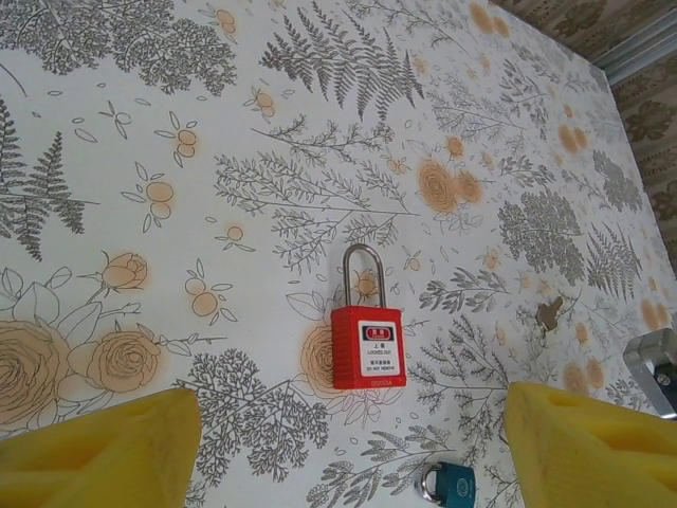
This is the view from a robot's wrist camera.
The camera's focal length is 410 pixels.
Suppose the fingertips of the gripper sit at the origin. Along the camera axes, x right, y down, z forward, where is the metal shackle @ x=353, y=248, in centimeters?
[0.5, -3.8, 16.0]
